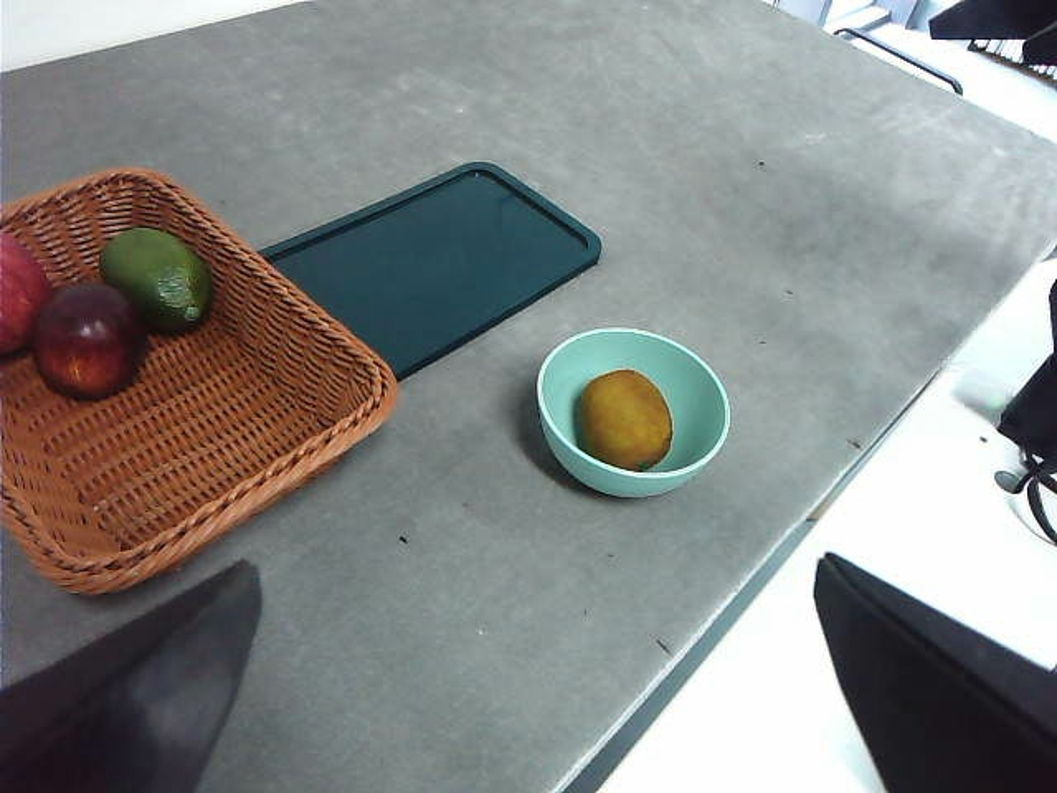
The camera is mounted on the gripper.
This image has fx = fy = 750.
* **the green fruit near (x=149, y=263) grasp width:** 4.9 cm
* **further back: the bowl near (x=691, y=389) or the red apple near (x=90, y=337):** the bowl
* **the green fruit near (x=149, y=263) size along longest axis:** 7.4 cm
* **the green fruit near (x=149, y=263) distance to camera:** 46.7 cm
